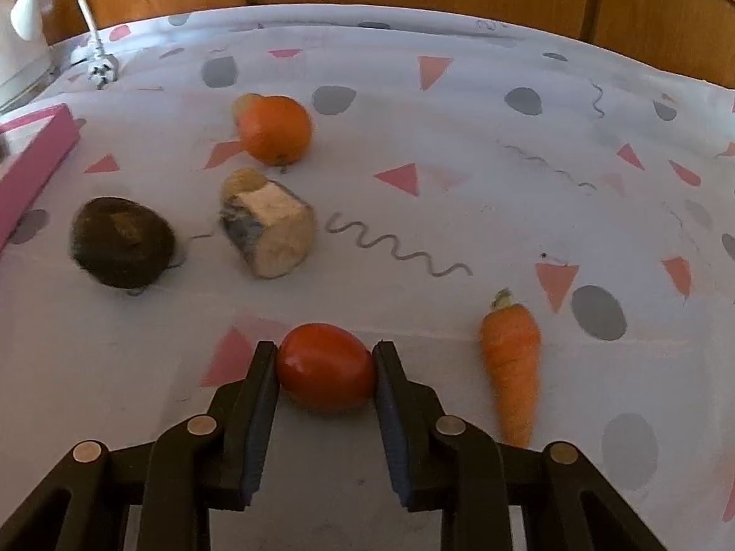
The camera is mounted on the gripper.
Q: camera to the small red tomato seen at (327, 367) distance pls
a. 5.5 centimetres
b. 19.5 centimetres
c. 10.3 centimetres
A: c.
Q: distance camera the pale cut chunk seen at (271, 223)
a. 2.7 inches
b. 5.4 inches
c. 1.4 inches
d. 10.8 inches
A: b.
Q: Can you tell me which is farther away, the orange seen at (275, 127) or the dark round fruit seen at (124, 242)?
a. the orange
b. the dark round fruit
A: a.
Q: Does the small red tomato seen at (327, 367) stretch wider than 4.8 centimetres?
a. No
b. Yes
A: a.
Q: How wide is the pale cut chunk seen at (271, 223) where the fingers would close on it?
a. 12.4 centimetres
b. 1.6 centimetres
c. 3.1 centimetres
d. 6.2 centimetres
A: c.
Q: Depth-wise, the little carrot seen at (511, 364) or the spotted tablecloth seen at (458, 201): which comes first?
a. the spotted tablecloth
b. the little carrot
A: b.
